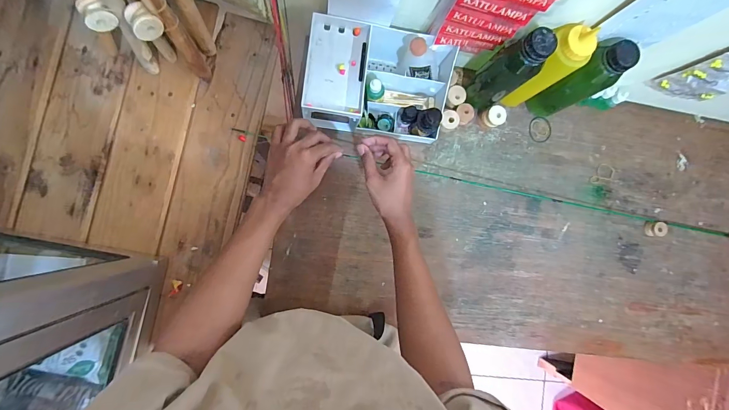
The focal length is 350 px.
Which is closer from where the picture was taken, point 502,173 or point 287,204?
point 287,204

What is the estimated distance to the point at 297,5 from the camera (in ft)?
1.689

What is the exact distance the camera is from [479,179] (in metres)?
0.640

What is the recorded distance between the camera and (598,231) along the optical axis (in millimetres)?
666

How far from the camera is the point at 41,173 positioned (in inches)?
18.24

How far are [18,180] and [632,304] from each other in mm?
1029

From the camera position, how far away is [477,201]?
637mm

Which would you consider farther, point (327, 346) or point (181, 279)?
point (181, 279)

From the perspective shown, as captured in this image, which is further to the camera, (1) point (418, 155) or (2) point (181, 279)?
(1) point (418, 155)

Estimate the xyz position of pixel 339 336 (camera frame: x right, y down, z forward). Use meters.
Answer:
(-0.027, 0.144, 0.379)

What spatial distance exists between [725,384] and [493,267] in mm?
690

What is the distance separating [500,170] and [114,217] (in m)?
0.623

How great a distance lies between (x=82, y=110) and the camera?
0.474m

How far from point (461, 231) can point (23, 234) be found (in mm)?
649

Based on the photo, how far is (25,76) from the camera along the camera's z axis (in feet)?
1.526

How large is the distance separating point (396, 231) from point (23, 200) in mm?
497

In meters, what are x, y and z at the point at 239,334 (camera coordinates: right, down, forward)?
(-0.132, 0.138, 0.368)

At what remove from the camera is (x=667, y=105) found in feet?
2.071

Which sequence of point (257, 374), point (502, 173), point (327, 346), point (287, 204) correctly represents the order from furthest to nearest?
point (502, 173) > point (287, 204) > point (327, 346) > point (257, 374)

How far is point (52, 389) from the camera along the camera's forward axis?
40.0 cm

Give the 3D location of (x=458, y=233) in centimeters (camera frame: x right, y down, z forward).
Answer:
(17.2, 5.1, 63.0)

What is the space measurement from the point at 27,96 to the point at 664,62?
957mm

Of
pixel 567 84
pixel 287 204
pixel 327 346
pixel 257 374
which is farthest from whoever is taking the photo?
pixel 567 84
